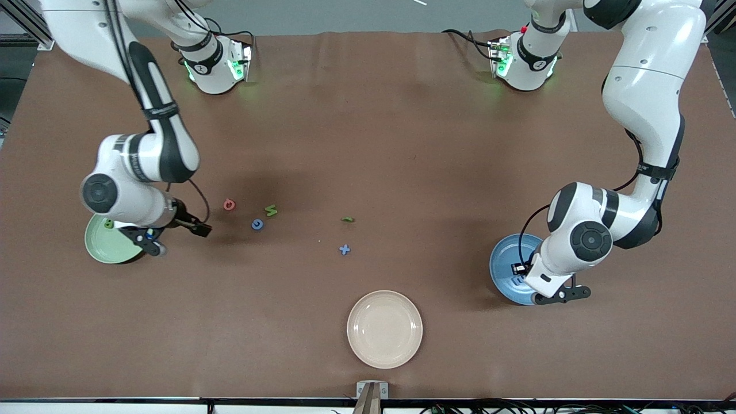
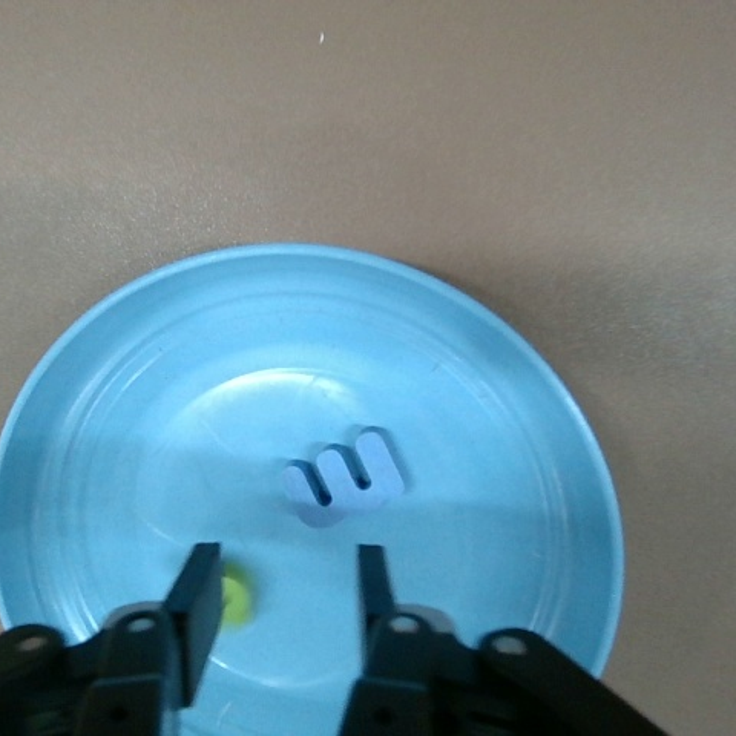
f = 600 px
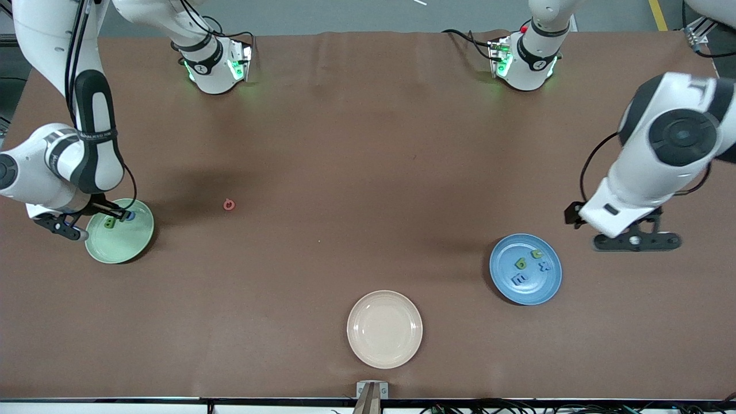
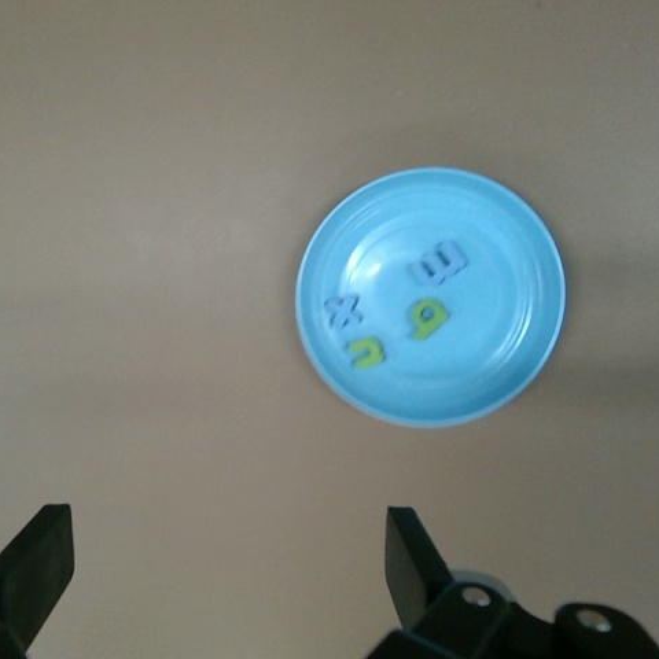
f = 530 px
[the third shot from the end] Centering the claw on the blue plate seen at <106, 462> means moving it 6 cm left and 3 cm up.
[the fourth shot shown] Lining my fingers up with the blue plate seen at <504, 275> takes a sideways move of 20 cm right.
